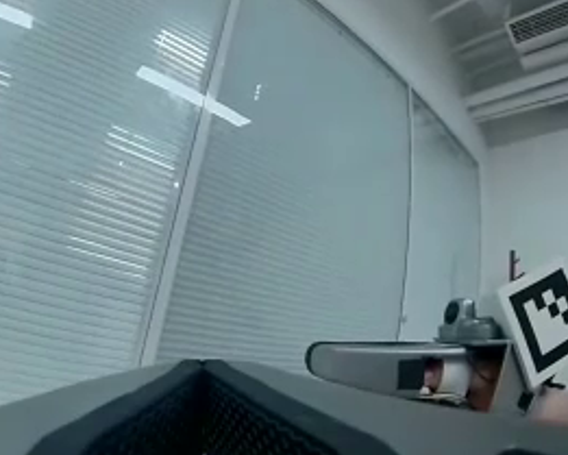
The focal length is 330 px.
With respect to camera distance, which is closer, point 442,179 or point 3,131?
point 3,131

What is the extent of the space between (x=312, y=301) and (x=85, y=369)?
27.05 inches

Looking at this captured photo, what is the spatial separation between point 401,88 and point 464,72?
128.6cm

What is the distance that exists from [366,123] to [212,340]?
1.041 m

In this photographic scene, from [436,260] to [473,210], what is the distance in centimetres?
74.2

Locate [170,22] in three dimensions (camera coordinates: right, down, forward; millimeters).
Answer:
(-294, -581, 783)

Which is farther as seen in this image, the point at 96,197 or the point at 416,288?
the point at 416,288

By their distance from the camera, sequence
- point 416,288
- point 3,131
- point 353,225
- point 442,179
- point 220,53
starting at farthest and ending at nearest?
point 442,179 > point 416,288 > point 353,225 > point 220,53 > point 3,131

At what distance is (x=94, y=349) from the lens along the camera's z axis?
61.5 centimetres

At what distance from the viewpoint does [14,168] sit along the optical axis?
512 millimetres

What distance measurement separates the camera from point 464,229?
201.2cm

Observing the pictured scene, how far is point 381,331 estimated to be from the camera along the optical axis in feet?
4.303

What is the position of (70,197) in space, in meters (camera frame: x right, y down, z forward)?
(-0.448, -0.061, 0.595)

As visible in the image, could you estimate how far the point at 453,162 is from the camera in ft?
6.516

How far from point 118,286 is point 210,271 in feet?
0.779

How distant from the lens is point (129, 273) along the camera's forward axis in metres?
0.680

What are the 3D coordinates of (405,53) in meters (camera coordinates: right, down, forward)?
(0.715, -0.943, 1.708)

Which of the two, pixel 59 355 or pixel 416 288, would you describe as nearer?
pixel 59 355

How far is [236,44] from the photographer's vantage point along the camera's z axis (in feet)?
3.051

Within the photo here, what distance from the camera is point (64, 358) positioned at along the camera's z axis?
1.861 ft

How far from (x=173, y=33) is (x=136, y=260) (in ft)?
2.070

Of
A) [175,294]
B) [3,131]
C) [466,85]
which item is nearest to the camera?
[3,131]

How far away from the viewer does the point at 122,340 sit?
66.0 centimetres
